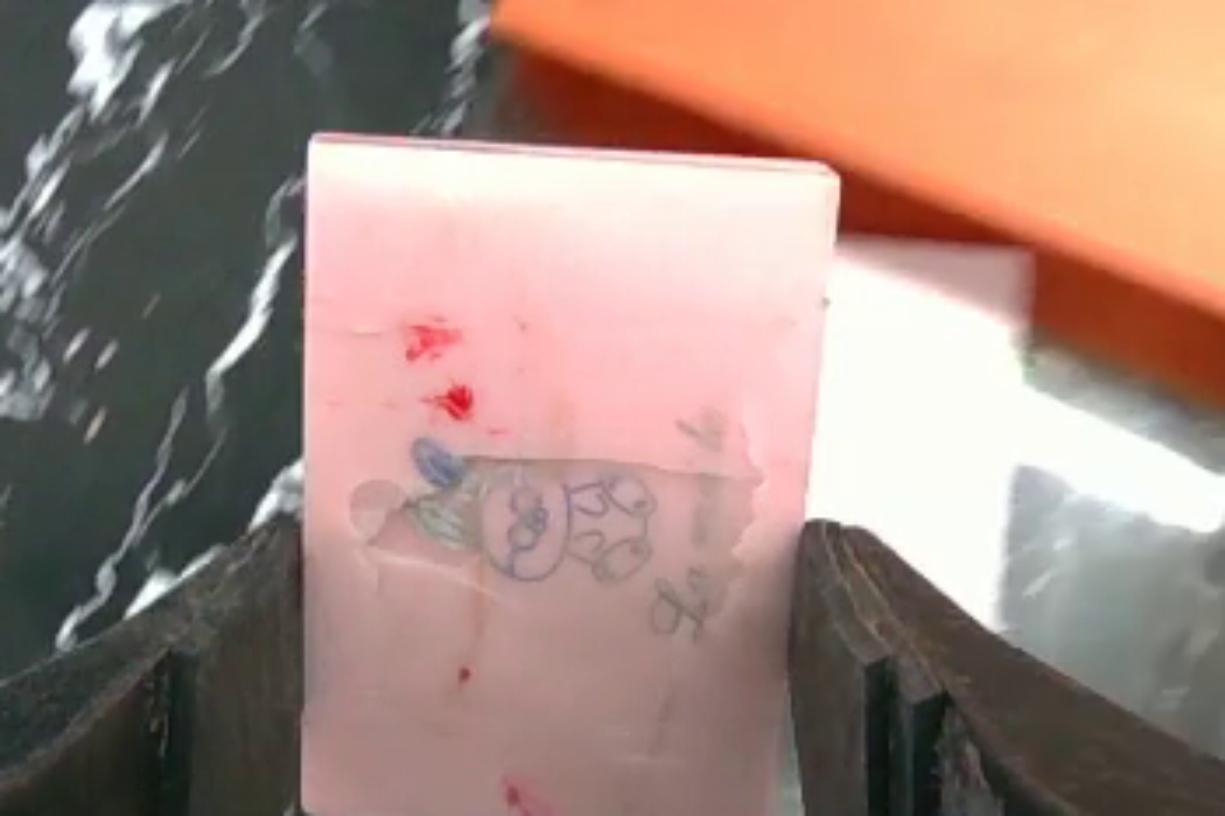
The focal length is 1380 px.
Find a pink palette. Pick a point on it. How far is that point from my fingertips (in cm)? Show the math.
Where the fingertips would meet: at (557, 550), depth: about 14.9 cm
Pink palette: at (554, 344), depth: about 13.7 cm
Ahead = object depth - fingertip depth = 13.7 - 14.9 = -1.2 cm
Right of the fingertips: about 0.0 cm
Down from the fingertips: about -2.2 cm
Distance = sqrt(ahead^2 + right^2 + down^2) = sqrt((-1.2)^2 + 0.0^2 + (-2.2)^2) = 2.5 cm
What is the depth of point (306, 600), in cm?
14.2
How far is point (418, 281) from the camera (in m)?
0.14
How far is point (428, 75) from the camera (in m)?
0.46
